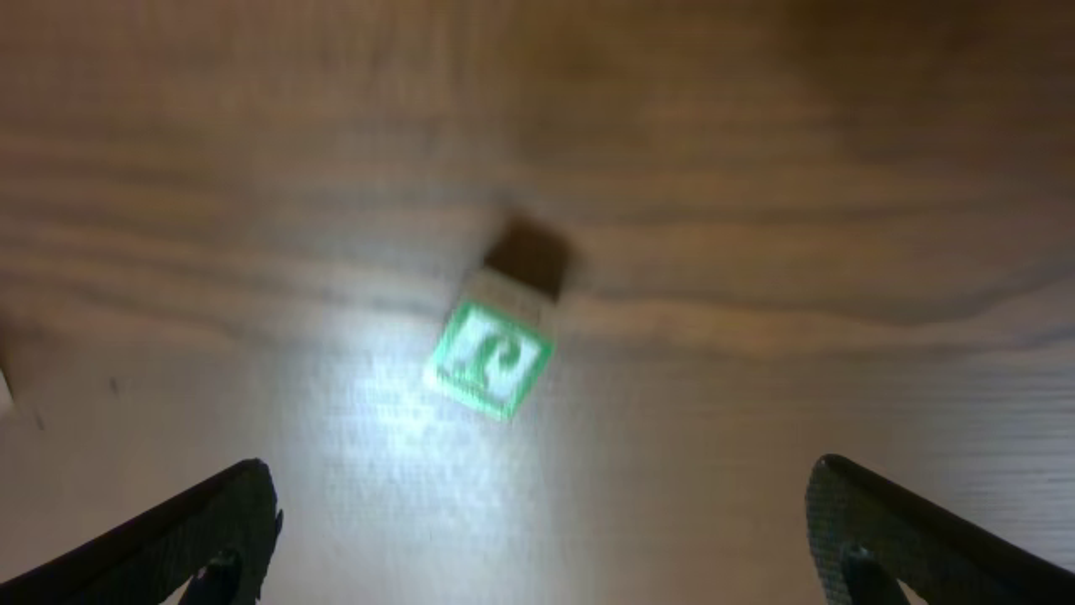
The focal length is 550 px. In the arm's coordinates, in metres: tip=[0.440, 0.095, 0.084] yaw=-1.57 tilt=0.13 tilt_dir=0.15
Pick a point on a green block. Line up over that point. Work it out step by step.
Green block: at (491, 355)
Spot straight below the gripper: (537, 358)
Offset right in the picture ≈ -0.013 m
Offset up in the picture ≈ 0.000 m
Picture right, in the arm's axes = (cos(yaw), sin(yaw)) = (cos(-1.57), sin(-1.57)) = (0.001, -1.000)
Picture up, in the arm's axes = (-sin(yaw), cos(yaw)) = (1.000, 0.001)
Move = offset right * picture right + offset up * picture up = -0.013 * (0.001, -1.000) + 0.000 * (1.000, 0.001) = (0.000, 0.013) m
New position = tip + move = (0.440, 0.095) + (0.000, 0.013) = (0.440, 0.108) m
Distance to move = sqrt(0.000^2 + 0.013^2) = 0.013 m
Lined up before moving (within 0.02 m)? 0.013 < 0.02, so yes
